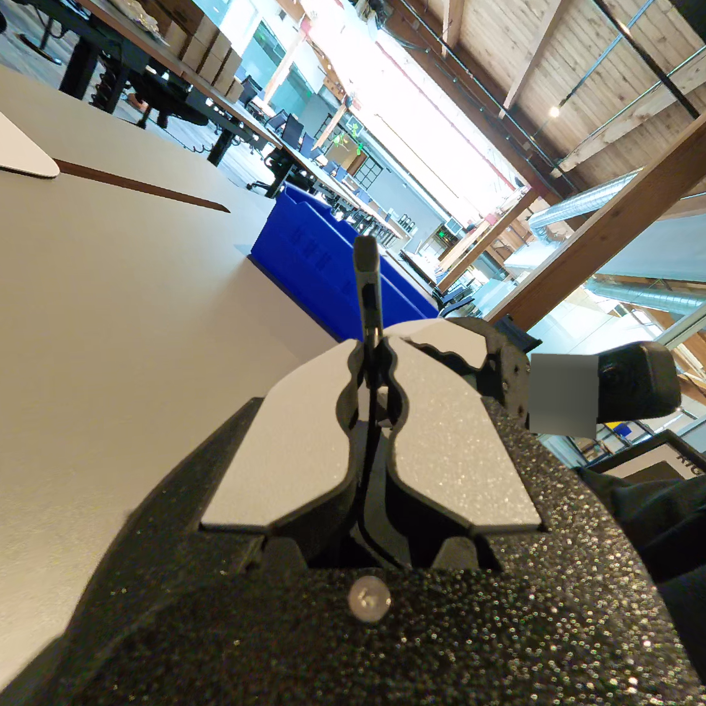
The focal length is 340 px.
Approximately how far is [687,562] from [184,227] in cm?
60.5

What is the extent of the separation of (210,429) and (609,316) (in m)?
5.01

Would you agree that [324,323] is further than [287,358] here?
Yes

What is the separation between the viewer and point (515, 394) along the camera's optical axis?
0.751 feet

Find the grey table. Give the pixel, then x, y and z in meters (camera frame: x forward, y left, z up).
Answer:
(79, 316), at (0.207, 0.157, 0.019)

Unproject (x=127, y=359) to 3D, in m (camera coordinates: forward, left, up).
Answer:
(0.207, 0.132, -0.005)

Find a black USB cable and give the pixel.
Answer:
(368,447)

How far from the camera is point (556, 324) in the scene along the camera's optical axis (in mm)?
4072

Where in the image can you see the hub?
(367,273)

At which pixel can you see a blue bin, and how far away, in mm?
[318, 265], 452 mm

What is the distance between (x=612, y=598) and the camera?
0.162ft

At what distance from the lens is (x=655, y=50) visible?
286.8 cm

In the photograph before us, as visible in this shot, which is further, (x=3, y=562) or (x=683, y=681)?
(x=3, y=562)

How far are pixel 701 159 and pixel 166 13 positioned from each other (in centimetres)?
279.9

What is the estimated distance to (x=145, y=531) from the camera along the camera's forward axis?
63 millimetres

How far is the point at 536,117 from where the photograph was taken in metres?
4.91

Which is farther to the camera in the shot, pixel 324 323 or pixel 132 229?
pixel 324 323

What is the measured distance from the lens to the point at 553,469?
7.2 cm

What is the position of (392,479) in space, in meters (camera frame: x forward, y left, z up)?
(0.071, -0.009, -0.028)

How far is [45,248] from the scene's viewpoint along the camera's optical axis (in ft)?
0.76
